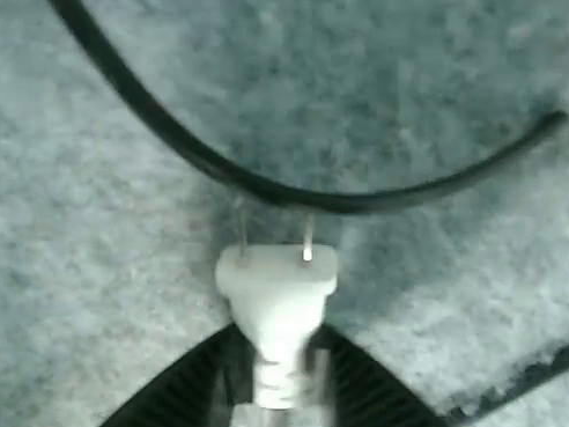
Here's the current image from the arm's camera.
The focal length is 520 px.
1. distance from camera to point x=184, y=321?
11.9 cm.
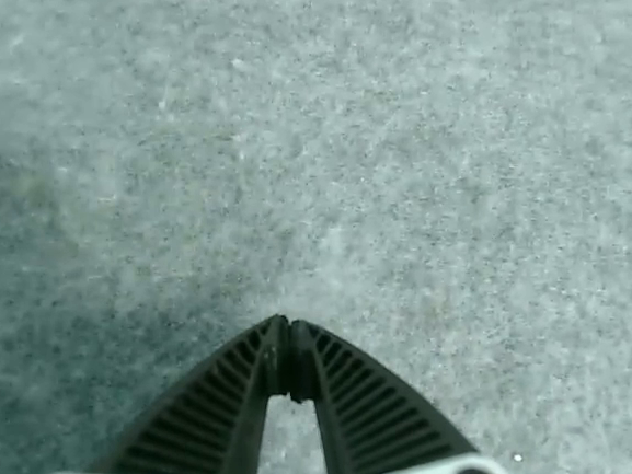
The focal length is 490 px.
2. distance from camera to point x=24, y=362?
15.0 cm.
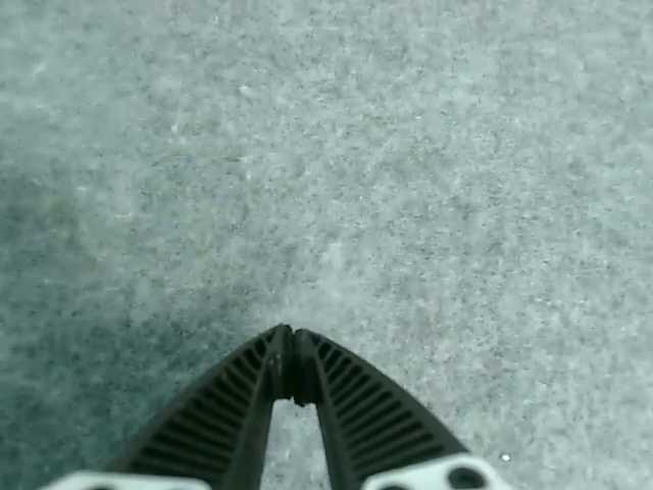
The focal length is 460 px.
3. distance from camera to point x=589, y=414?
15.5 cm.
